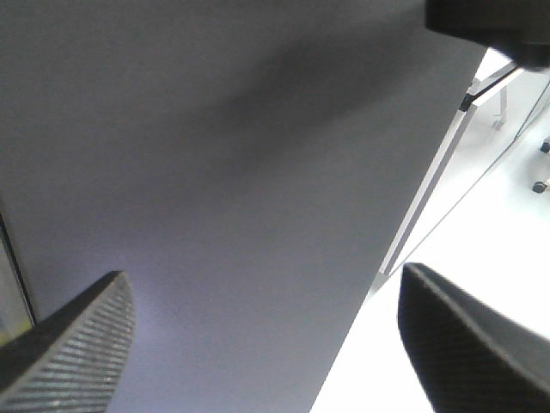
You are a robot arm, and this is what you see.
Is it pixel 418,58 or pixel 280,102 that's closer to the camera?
pixel 280,102
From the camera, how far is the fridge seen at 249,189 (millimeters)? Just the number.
365
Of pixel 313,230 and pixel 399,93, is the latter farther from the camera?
No
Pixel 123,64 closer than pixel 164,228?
Yes
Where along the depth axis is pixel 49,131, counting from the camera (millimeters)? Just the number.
249
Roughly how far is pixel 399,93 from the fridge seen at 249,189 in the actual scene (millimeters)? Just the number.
168
